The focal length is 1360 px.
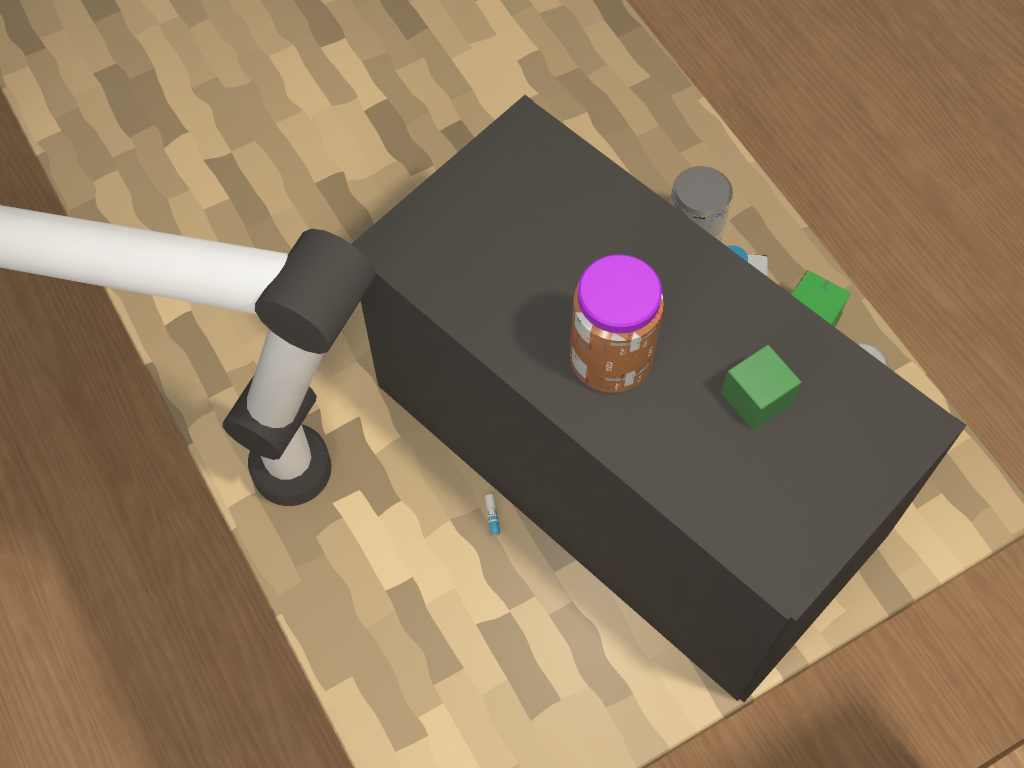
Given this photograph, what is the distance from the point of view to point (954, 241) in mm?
2530

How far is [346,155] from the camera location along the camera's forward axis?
5.436 feet

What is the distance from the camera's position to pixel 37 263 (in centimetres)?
108.6

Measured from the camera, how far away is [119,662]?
2.184 meters

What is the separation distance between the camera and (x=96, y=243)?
41.97 inches

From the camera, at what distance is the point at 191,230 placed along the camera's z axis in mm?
1610

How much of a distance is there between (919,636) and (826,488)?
3.789ft

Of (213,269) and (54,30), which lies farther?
(54,30)

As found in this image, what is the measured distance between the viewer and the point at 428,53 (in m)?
1.726

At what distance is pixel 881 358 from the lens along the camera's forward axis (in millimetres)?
1380

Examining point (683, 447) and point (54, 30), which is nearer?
point (683, 447)

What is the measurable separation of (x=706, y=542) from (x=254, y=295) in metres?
0.423

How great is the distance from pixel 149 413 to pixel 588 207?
131.9cm

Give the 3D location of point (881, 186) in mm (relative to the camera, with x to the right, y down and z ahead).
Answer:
(701, -375, 2584)

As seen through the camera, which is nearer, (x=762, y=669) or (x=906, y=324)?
(x=762, y=669)

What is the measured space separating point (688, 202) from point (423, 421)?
37.3cm

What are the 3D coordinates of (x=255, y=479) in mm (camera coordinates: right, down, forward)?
(-270, 100, 1433)
